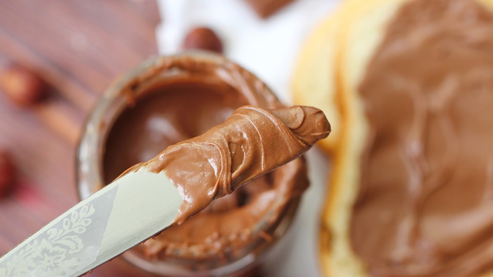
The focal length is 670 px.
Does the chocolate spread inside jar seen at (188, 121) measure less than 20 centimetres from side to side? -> yes
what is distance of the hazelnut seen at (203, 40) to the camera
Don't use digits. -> twenty-four centimetres
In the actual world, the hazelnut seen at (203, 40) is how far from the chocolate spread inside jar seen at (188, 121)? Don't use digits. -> four centimetres
